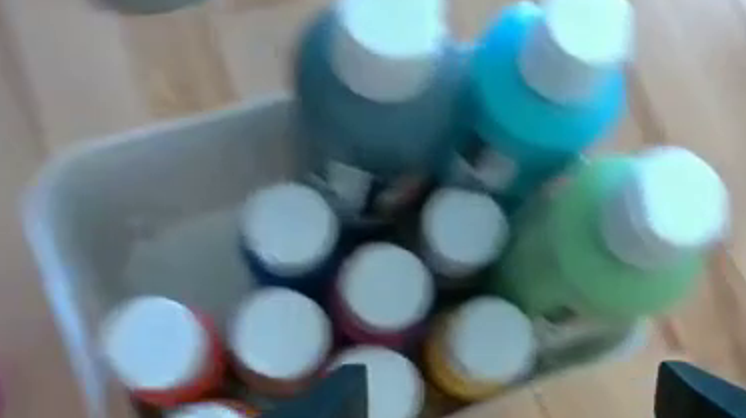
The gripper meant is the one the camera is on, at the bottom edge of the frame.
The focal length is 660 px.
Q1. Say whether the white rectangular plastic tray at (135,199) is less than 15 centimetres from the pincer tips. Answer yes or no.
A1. no

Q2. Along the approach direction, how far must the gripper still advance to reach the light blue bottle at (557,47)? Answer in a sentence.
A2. The gripper's remaining advance to be level with the light blue bottle at (557,47) is 8.7 centimetres.

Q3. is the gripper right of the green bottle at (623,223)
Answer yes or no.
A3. no

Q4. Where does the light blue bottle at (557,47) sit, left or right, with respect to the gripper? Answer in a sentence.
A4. From the hand's current position, the light blue bottle at (557,47) is to the right.

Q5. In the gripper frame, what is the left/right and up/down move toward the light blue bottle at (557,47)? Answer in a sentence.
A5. The alignment correction needed for the light blue bottle at (557,47) in the gripper's frame is 1.3 centimetres to the right and 5.4 centimetres up.

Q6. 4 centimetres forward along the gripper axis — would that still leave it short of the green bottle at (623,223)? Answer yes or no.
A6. yes

